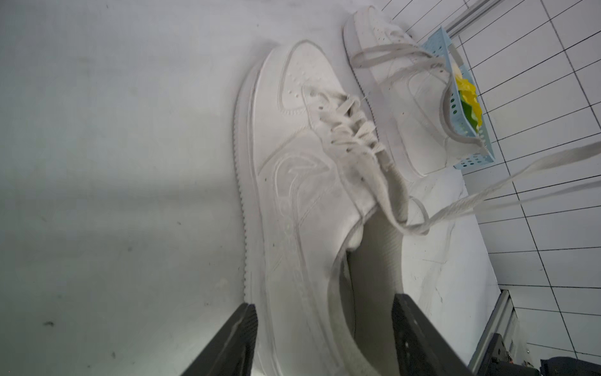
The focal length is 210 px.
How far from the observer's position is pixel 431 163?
28.1 cm

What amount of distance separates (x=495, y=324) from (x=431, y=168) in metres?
0.402

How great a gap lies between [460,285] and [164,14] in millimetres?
556

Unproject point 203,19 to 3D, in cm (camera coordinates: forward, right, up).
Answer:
(19.7, -8.6, 14.1)

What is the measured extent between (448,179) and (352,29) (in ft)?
1.212

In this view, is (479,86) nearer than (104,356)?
No

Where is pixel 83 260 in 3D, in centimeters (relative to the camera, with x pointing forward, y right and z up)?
(11.9, -11.2, -3.5)

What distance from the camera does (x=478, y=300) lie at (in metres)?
0.426

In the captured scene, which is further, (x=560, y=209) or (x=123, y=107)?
(x=560, y=209)

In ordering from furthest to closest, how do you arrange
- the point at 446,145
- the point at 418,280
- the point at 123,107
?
the point at 418,280 > the point at 446,145 > the point at 123,107

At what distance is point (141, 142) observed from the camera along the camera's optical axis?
0.481 feet

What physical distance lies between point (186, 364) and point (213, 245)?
65mm

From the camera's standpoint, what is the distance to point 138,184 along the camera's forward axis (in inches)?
5.52

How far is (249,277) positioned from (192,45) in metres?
0.181

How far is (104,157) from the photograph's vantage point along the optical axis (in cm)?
13.4

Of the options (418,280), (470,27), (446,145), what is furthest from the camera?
(470,27)

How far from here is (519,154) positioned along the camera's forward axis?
511 mm

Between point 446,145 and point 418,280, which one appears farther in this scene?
point 418,280

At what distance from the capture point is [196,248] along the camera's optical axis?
0.494 feet

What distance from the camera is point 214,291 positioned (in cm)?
15.0

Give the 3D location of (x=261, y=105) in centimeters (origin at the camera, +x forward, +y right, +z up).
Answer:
(16.4, -2.9, 5.8)

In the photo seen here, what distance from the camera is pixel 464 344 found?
344mm

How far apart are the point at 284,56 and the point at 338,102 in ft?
0.180
